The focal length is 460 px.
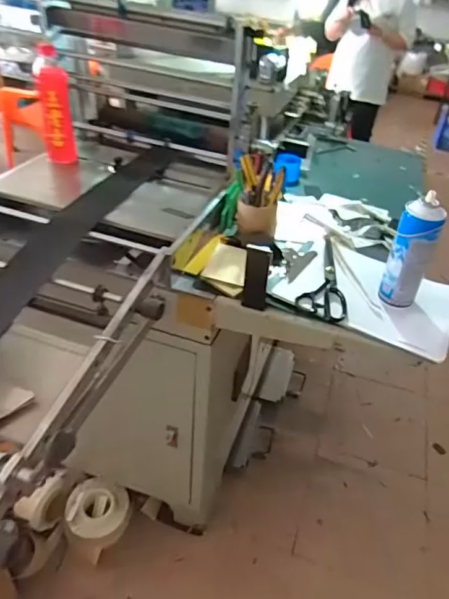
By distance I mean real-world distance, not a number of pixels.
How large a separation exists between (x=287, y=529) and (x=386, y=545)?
305 mm

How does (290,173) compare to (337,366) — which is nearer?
(290,173)

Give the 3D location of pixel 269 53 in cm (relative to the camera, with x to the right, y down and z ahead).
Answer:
(10.9, -58.7, 107.4)

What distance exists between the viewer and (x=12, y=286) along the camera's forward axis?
2.408 ft

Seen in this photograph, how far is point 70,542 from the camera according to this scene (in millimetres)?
1342

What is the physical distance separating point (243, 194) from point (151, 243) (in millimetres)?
208

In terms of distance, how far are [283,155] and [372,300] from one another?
21.57 inches

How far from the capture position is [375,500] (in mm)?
1494

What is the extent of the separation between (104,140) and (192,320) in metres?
0.582

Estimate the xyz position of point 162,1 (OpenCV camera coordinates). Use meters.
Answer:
(-0.192, -0.929, 1.425)

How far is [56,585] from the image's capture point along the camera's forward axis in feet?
4.087

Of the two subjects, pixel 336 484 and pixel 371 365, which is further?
pixel 371 365

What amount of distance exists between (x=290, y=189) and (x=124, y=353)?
646mm

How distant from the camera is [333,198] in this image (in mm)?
1086

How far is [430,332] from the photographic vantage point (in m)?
0.754

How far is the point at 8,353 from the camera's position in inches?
25.88

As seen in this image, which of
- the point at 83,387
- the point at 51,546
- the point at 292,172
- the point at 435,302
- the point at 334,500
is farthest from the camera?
the point at 334,500

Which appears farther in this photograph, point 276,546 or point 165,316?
point 276,546

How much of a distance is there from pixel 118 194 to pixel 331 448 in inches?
46.86

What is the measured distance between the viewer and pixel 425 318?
0.781 meters

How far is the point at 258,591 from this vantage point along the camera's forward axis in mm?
1282

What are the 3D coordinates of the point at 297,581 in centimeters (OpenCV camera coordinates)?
(20.6, 78.8, 129.8)

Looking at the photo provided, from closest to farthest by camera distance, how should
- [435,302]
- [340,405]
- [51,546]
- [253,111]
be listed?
[435,302] < [253,111] < [51,546] < [340,405]
